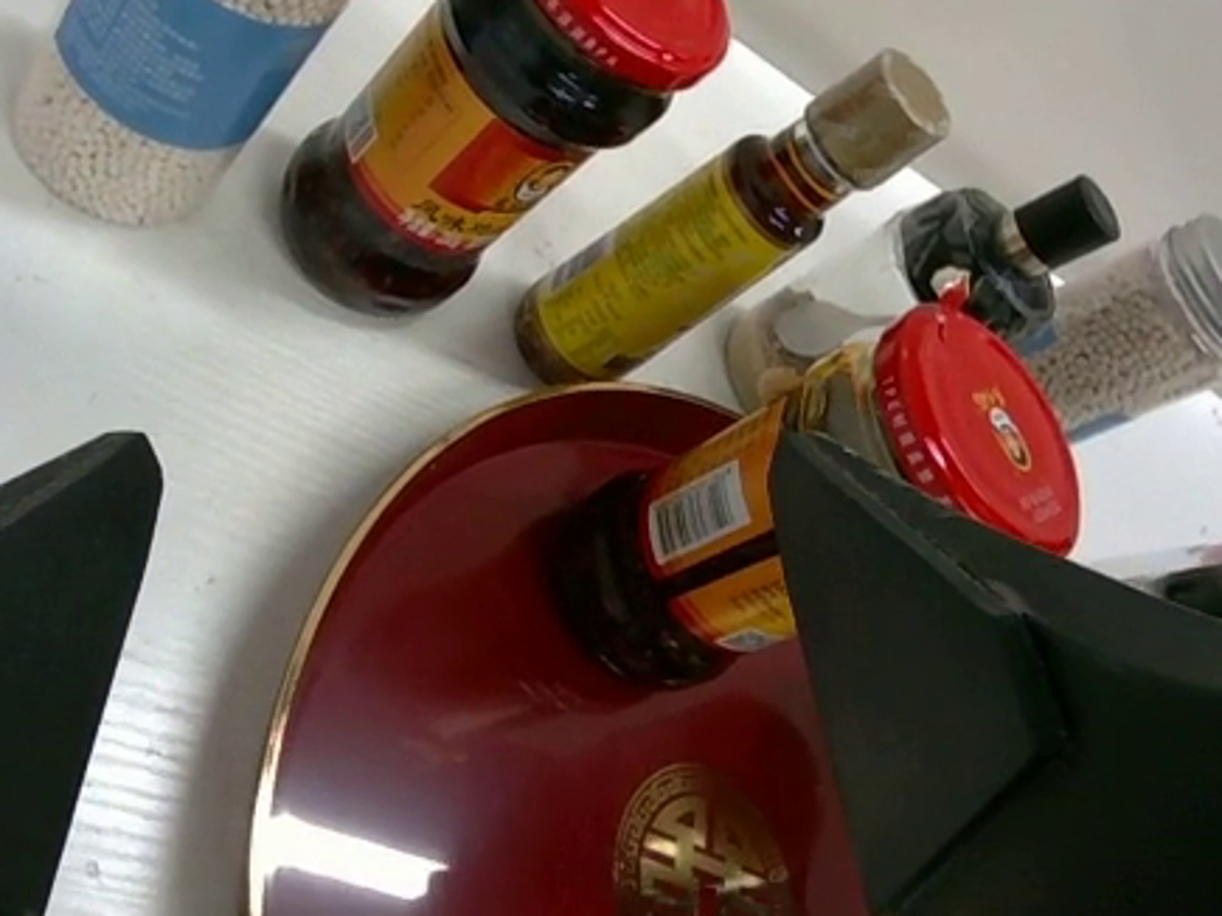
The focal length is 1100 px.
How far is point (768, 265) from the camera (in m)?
0.317
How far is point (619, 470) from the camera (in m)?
0.368
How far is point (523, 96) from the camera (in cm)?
26.0
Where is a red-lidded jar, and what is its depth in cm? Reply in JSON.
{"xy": [580, 12], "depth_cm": 24.1}
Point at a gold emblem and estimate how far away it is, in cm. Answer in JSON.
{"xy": [703, 894], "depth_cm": 31.2}
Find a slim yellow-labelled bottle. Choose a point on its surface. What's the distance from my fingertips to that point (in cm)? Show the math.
Where the fingertips would meet: pixel (458, 458), depth ≈ 14.9 cm
Slim yellow-labelled bottle: pixel (748, 209), depth ≈ 30.4 cm
Forward = object depth - fingertip depth = 30.4 - 14.9 = 15.5 cm
Right of the fingertips ≈ 7.6 cm
Down from the fingertips ≈ -5.2 cm
Distance = sqrt(forward^2 + right^2 + down^2) = sqrt(15.5^2 + 7.6^2 + (-5.2)^2) = 18.0 cm
